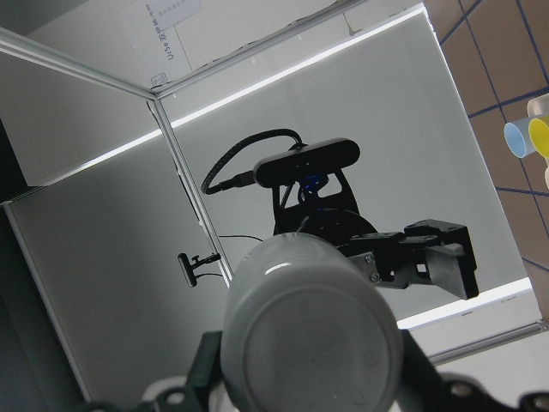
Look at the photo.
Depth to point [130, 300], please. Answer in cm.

Around 257.5 centimetres

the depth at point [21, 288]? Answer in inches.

Around 101.7 inches

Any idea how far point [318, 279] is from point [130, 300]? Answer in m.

Around 2.691 metres

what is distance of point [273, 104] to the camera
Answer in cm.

Around 221.2 centimetres

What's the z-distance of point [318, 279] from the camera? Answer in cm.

Around 14.3 centimetres

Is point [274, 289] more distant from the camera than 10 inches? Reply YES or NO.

NO

